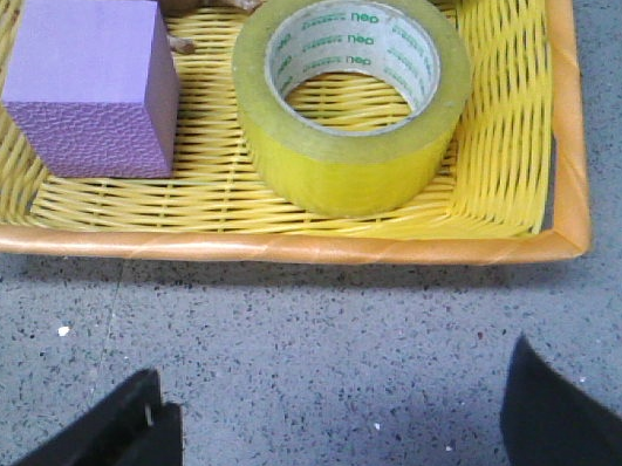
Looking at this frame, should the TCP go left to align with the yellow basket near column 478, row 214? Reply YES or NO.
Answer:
NO.
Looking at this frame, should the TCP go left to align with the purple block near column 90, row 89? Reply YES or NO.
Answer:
YES.
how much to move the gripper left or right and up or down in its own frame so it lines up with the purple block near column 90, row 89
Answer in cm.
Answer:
The sideways and vertical offset from the gripper's axis to the purple block near column 90, row 89 is 10.4 cm to the left and 4.8 cm up.
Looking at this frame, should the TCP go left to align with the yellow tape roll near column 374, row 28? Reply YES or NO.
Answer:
NO.
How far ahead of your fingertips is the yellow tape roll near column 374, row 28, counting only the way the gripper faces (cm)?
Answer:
Looks like 22.2 cm.
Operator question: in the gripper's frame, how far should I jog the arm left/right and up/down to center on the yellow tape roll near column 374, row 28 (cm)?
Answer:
The gripper should go 2.0 cm to the right and 7.2 cm up.
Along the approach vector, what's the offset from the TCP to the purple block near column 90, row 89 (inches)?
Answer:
Approximately 6.1 in.
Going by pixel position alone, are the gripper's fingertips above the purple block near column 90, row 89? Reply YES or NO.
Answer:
NO.
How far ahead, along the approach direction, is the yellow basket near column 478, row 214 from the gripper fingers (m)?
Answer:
Roughly 0.162 m ahead of the tips.
